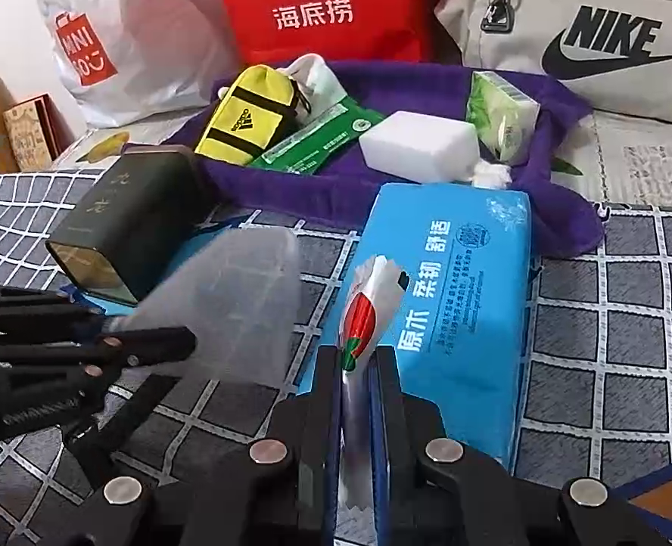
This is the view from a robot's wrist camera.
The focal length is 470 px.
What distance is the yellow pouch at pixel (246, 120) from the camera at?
16.1in
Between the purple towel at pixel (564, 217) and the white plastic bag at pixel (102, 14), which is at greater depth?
the white plastic bag
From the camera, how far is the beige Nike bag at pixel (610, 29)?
12.7in
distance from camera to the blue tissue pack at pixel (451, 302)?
7.7in
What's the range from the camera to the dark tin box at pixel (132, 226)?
12.0in
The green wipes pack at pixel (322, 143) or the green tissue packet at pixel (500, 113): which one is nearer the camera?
the green tissue packet
